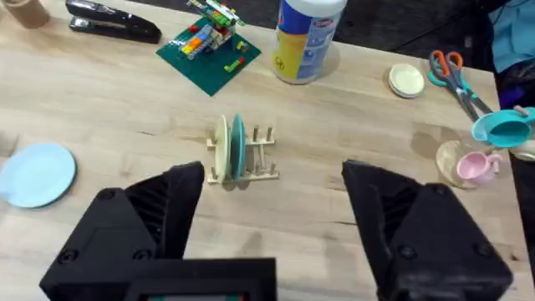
Quick one: is the small cream dish under 6 in wide? Answer: Yes
Quick one: depth of the rack? Answer: 22.6 in
Is it the pink cup or the small cream dish that's farther from the camera? Answer: The small cream dish
How far is it from the small cream dish @ (406, 81) over to the rack @ (261, 159)? Answer: 14.6 in
